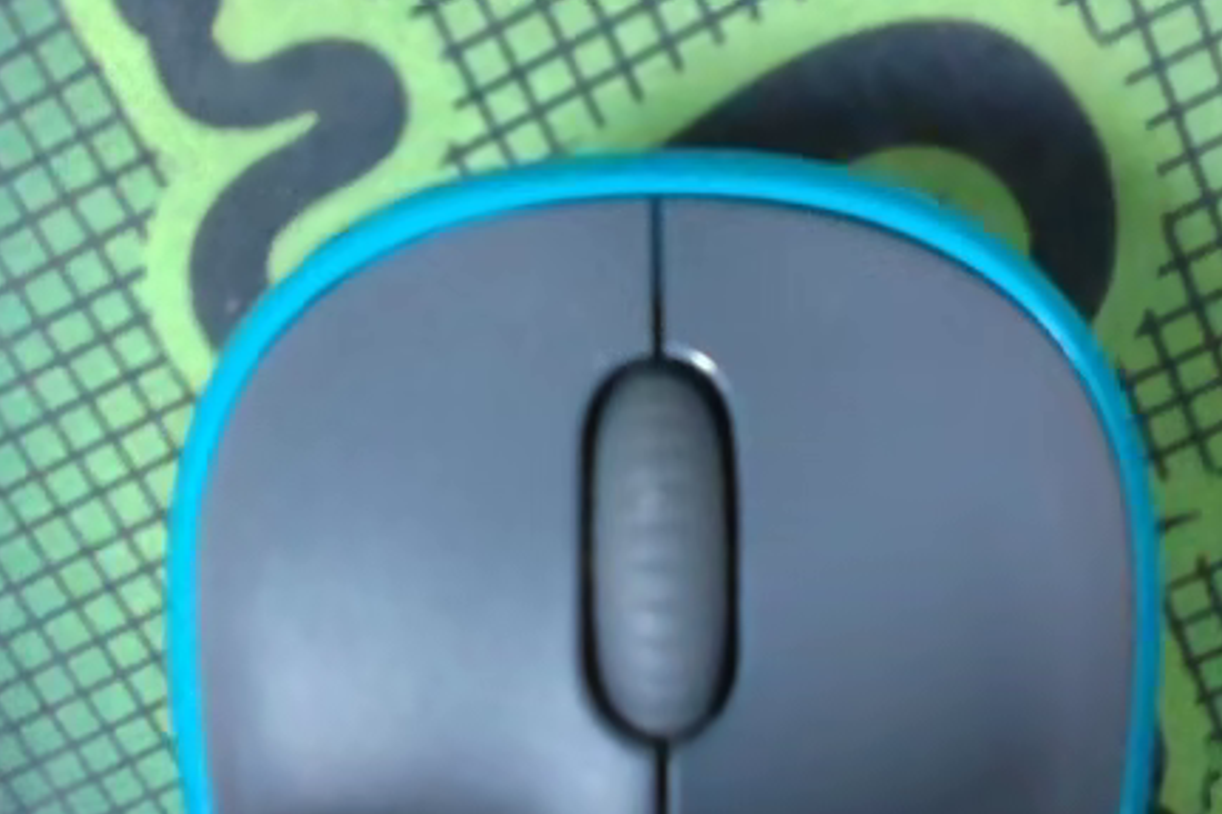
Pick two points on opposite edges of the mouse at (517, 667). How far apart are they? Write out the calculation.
True size ~ 5.5 cm
Opposite edges: (171, 667), (1155, 667)
Apparent size = 1155 - 171 = 984 px
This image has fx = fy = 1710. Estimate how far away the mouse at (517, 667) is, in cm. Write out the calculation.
Distance = focal length * true size / apparent size = 1710 * 5.5 / 984 = 9.6 cm
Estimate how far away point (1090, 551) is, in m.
0.095
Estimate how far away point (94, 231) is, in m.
0.135
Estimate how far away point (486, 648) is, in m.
0.092
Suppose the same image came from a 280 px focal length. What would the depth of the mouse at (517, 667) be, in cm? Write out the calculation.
Distance = focal length * true size / apparent size = 280 * 5.5 / 984 = 1.6 cm
